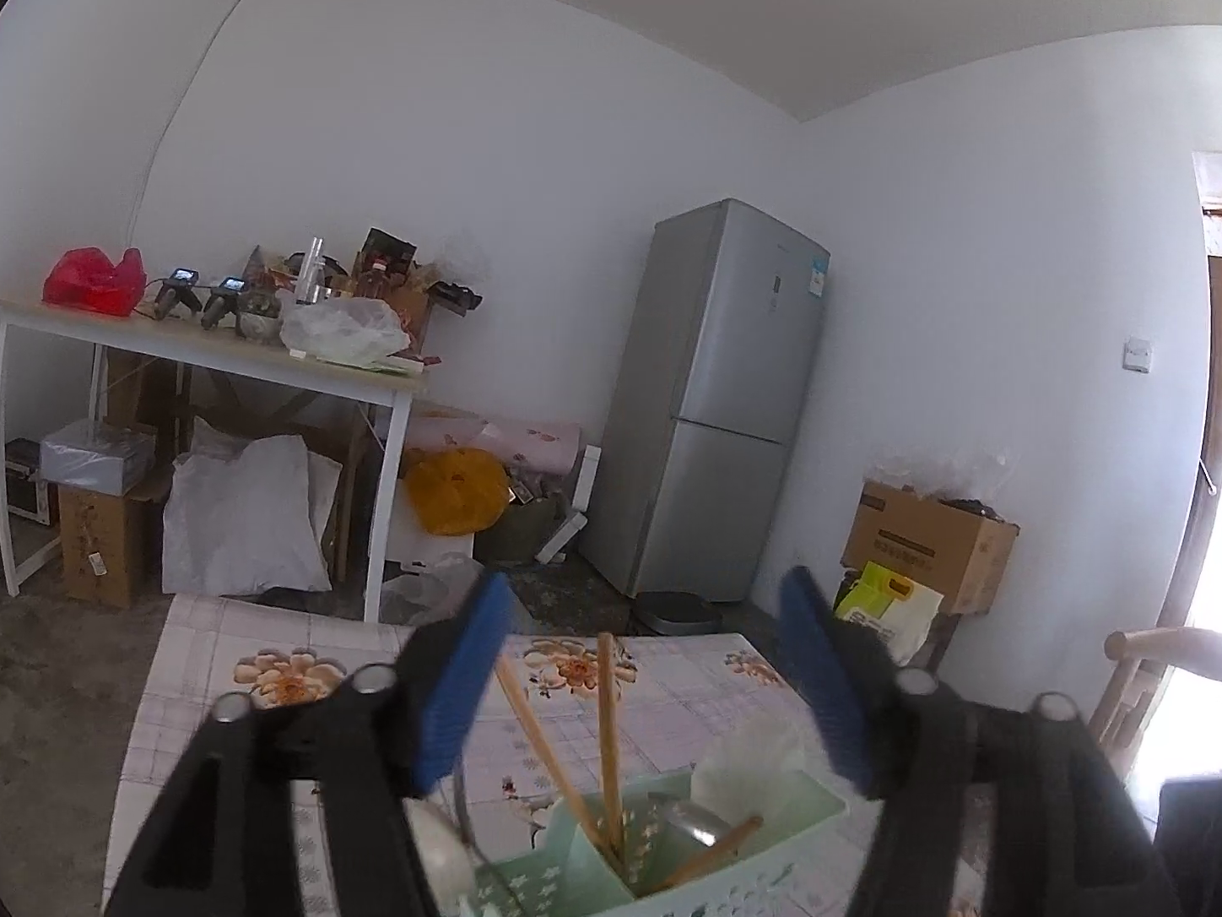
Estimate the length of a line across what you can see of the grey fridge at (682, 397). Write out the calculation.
True span: about 78.2 cm
Edges: (617, 381), (796, 427)
Span in pixels = sqrt((796 - 617)^2 + (427 - 381)^2) = 185 px
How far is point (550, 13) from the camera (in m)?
1.837
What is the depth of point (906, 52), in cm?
161.6
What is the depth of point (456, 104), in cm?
177.5
